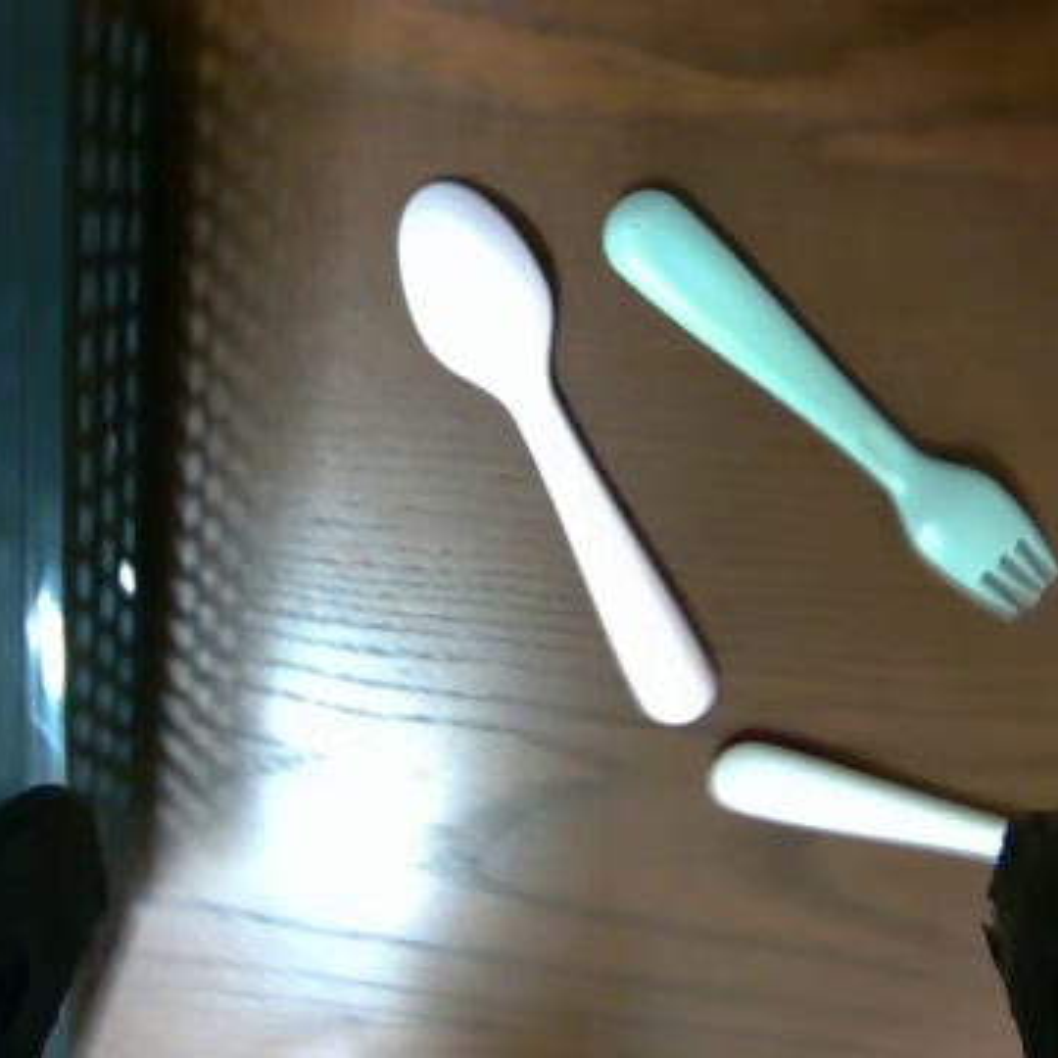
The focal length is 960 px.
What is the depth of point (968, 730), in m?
0.283
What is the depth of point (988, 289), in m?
0.245
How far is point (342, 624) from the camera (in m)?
0.270
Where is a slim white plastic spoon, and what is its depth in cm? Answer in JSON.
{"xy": [477, 295], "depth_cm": 23.9}
